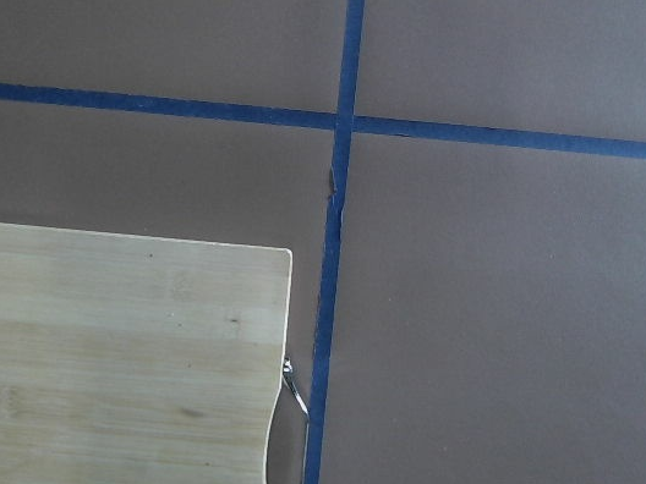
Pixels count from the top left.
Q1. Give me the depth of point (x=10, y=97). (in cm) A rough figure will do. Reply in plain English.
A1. Roughly 34 cm.

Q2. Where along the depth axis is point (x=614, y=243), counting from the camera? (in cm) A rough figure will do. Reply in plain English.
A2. Approximately 35 cm.

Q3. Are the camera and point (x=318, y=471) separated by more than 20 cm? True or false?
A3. true

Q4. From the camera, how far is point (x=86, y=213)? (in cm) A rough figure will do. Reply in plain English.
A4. Point (x=86, y=213) sits about 34 cm away.

